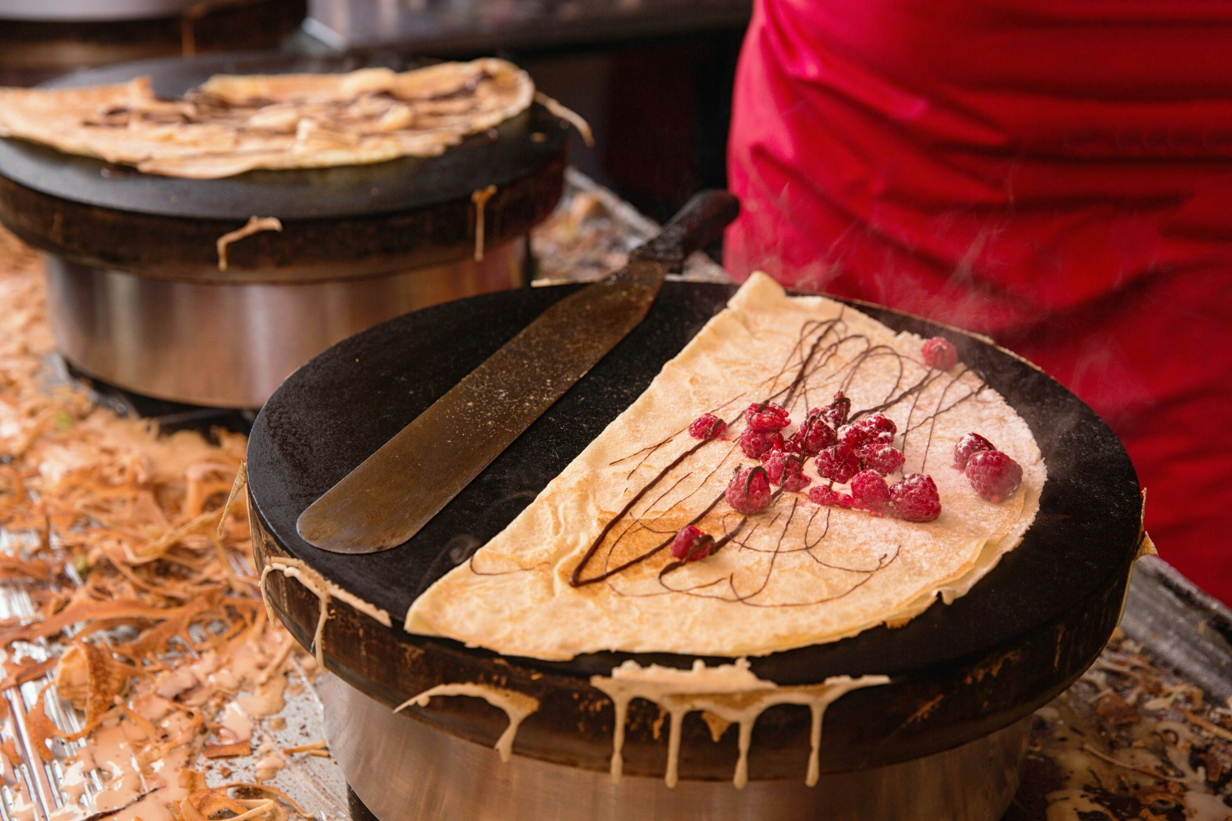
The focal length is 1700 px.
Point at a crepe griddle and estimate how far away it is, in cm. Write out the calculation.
Position in the image: (574, 719)
Edge pixels: (254, 491), (1116, 620)
Span in the image = sqrt((1116 - 254)**2 + (620 - 491)**2) = 872 px
Actual span ~ 39.0 cm
Distance from the camera = focal length * actual span / span in the image = 1700 * 39.0 / 872 = 76.0 cm
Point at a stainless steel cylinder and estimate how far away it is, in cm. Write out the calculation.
Position in the image: (238, 323)
Edge pixels: (57, 341), (522, 282)
Span in the image = sqrt((522 - 57)**2 + (341 - 282)**2) = 469 px
Actual span ~ 31.3 cm
Distance from the camera = focal length * actual span / span in the image = 1700 * 31.3 / 469 = 113.5 cm
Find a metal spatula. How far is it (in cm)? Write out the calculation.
Position in the image: (503, 398)
Edge pixels: (325, 549), (732, 198)
Span in the image = sqrt((732 - 325)**2 + (549 - 198)**2) = 537 px
Actual span ~ 27.5 cm
Distance from the camera = focal length * actual span / span in the image = 1700 * 27.5 / 537 = 87.1 cm
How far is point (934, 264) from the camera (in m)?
1.122
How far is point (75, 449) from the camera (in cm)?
116.7
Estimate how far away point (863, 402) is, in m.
0.890
